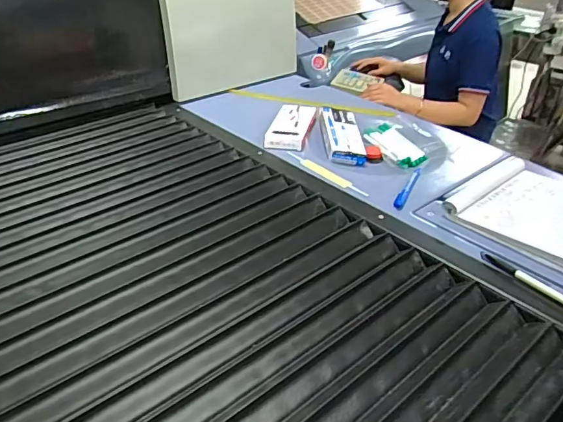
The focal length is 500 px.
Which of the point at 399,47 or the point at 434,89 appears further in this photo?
the point at 399,47

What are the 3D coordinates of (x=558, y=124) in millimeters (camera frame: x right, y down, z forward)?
(1373, -430, 2481)

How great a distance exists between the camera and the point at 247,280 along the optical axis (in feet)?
2.068

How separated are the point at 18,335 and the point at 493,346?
20.83 inches

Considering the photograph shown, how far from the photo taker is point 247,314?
58.0cm

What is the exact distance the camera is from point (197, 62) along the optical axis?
1.135 metres

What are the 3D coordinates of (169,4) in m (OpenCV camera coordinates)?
(-0.239, -0.442, 1.054)

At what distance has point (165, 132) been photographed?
101.5 centimetres

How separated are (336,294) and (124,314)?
25.5cm

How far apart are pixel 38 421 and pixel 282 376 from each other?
0.235m

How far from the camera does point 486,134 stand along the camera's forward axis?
1892 mm

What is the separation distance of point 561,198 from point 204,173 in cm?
57.9

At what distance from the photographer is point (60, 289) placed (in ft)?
2.001

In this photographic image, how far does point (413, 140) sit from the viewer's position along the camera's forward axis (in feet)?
3.199

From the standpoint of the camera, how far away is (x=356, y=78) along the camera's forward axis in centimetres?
179.5

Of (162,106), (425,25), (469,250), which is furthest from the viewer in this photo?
(425,25)

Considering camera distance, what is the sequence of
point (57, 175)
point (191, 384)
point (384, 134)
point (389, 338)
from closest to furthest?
point (191, 384), point (389, 338), point (57, 175), point (384, 134)

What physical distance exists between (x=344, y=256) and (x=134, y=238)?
29.6 cm

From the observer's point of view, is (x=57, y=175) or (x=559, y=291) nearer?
(x=559, y=291)

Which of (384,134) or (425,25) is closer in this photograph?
(384,134)

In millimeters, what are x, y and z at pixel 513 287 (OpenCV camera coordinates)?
(286, 94, 615)

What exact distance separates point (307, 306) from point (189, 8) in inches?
30.73

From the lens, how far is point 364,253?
0.693 metres
